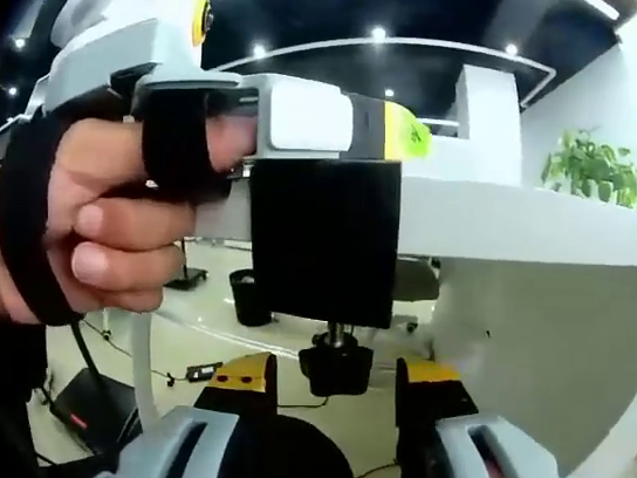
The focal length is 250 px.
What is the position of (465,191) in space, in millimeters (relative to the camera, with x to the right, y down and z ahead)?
(44, -14, 63)

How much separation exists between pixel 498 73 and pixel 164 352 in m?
4.195

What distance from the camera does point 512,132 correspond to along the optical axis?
2077 millimetres

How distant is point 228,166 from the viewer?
7.1 cm

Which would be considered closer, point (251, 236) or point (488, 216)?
point (488, 216)

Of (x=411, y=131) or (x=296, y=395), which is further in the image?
(x=296, y=395)

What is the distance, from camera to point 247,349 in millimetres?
1141

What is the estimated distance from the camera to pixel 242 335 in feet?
4.159

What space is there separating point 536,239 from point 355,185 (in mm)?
62

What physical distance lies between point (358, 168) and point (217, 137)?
0.143 feet

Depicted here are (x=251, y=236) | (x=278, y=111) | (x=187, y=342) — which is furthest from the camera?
(x=187, y=342)

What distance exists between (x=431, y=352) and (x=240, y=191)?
126.3cm

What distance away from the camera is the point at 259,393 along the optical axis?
0.072 m

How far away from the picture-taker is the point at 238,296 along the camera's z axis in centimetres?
136.6

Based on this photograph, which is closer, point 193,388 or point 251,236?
point 251,236

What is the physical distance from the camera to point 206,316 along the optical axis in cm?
142.9

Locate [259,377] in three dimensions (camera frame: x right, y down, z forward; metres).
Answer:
(-0.024, 0.053, 0.082)

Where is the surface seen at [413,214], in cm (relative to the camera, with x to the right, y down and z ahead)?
(2.8, -0.7, 6.9)

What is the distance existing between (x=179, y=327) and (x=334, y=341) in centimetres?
152.9

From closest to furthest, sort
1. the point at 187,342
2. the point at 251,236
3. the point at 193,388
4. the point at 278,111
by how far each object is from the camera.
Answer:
the point at 278,111
the point at 251,236
the point at 193,388
the point at 187,342

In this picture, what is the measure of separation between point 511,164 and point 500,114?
64.8 cm

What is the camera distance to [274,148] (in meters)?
0.065

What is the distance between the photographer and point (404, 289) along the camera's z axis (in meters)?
0.927
